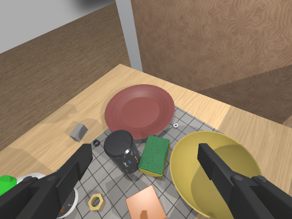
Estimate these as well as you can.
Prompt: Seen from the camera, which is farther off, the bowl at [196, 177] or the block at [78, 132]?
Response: The block

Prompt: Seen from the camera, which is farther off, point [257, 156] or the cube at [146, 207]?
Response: Point [257, 156]

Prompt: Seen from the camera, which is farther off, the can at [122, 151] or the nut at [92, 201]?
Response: The nut

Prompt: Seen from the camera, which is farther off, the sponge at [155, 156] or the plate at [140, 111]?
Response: The plate

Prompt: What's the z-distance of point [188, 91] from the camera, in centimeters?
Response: 54.3 centimeters

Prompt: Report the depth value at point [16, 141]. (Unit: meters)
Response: 0.494 meters

